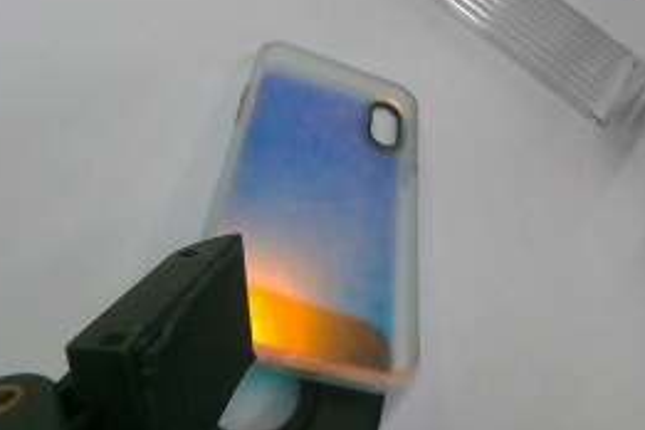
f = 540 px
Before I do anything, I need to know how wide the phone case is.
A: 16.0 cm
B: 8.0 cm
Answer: B
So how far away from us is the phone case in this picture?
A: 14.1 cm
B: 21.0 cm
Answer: B
